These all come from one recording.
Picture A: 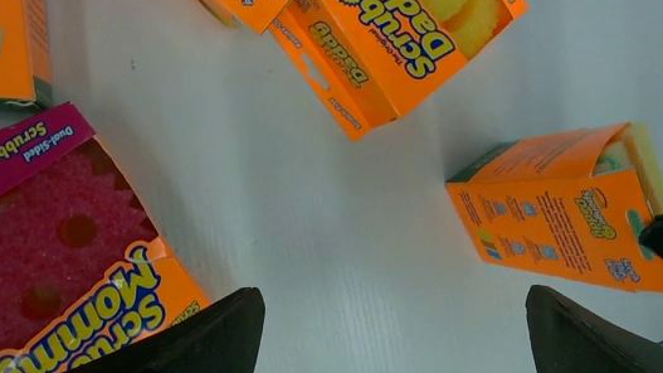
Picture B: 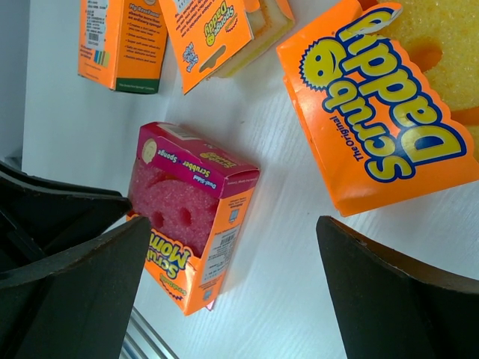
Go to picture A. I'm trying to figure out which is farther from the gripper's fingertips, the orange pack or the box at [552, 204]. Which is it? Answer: the orange pack
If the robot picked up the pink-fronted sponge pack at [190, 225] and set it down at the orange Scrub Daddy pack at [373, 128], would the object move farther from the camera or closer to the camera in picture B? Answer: closer
